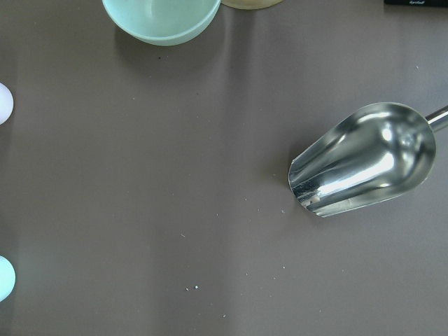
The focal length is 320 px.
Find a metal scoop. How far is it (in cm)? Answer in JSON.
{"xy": [363, 162], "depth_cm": 34.1}
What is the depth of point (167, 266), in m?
0.377
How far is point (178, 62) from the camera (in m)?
0.391
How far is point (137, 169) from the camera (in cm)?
38.7
